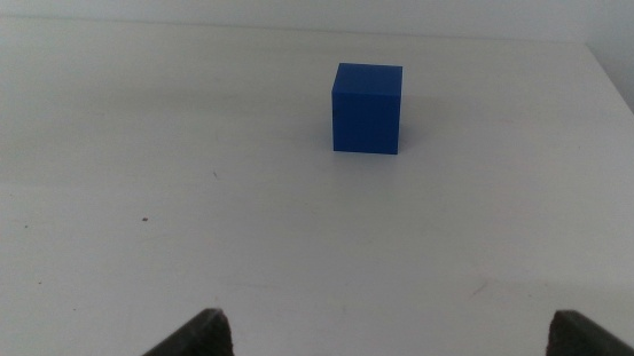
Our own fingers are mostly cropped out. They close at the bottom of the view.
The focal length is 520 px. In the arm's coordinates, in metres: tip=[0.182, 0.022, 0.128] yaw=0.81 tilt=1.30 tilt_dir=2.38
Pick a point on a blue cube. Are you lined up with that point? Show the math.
Blue cube: at (367, 105)
Going straight down, the gripper lands: below the picture
Gap right in the picture ≈ -0.005 m
Gap up in the picture ≈ 0.277 m
Picture right, in the arm's axes = (cos(yaw), sin(yaw)) = (cos(0.81), sin(0.81)) = (0.689, 0.724)
Picture up, in the arm's axes = (-sin(yaw), cos(yaw)) = (-0.724, 0.689)
Move = gap right × picture right + gap up × picture up = -0.005 × (0.689, 0.724) + 0.277 × (-0.724, 0.689) = (-0.204, 0.187) m
Target = tip + move = (0.182, 0.022) + (-0.204, 0.187) = (-0.022, 0.209) m
Distance to move = √((-0.204)² + 0.187²) = 0.277 m
Lined up (within 0.02 m)? 0.277 ≥ 0.02, so no
